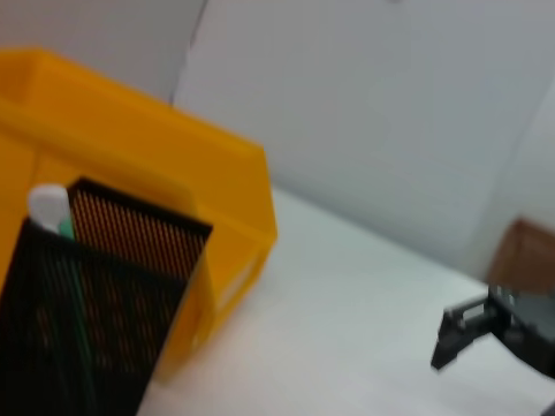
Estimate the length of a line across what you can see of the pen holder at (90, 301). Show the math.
Physical span ≈ 7.1 cm
Opposite edges: (1, 294), (159, 354)
Apparent span = √((159 − 1)² + (354 − 294)²) = 169 px
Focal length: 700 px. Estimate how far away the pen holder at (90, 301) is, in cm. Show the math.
Depth = focal length × physical span ÷ apparent span = 700 × 7.1 ÷ 169 = 29.4 cm
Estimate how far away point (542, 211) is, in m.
2.72
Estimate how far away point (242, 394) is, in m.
0.43
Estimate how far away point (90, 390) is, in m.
0.32
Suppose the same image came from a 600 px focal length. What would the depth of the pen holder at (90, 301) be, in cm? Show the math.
Depth = focal length × physical span ÷ apparent span = 600 × 7.1 ÷ 169 = 25.2 cm
